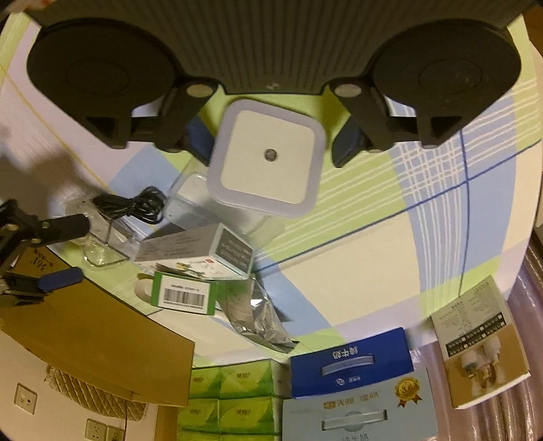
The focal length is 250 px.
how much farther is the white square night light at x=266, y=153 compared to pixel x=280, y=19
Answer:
About 0.091m
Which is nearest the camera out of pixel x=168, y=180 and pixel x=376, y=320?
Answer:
Pixel x=168, y=180
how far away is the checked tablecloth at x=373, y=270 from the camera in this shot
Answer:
About 0.262m
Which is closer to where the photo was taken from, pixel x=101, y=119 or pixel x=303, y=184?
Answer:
Pixel x=101, y=119
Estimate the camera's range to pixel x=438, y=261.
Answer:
About 0.252m
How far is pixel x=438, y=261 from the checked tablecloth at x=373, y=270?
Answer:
About 0.088m
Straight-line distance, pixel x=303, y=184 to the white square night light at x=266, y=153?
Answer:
About 0.026m
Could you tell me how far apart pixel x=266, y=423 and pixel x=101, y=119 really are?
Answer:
About 0.486m
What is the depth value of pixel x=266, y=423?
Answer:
About 0.349m
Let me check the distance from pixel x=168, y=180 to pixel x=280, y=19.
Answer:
About 0.171m
